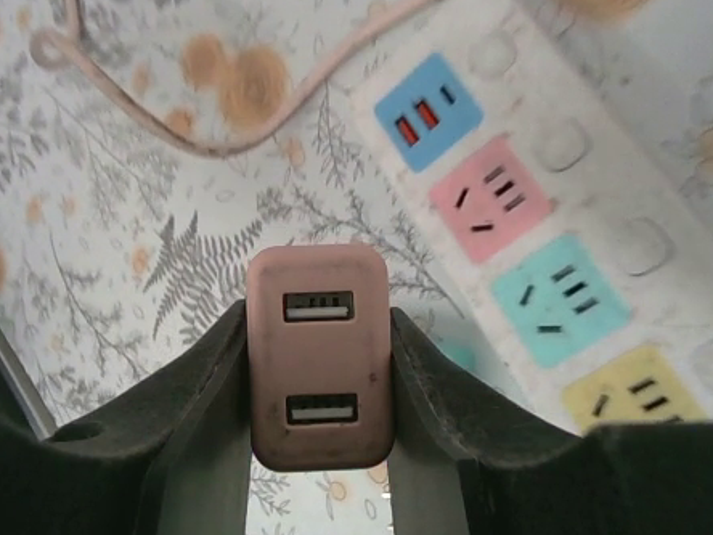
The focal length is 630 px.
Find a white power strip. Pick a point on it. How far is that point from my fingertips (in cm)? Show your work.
Where the fingertips would meet: at (320, 318), depth ≈ 14.9 cm
White power strip: at (611, 304), depth ≈ 20.0 cm
Ahead = object depth - fingertip depth = 20.0 - 14.9 = 5.1 cm
Right of the fingertips ≈ 9.2 cm
Down from the fingertips ≈ 0.2 cm
Total distance = sqrt(ahead^2 + right^2 + down^2) = sqrt(5.1^2 + 9.2^2 + 0.2^2) = 10.5 cm
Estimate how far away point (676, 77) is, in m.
0.220
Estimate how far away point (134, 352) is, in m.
0.370
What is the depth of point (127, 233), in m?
0.378
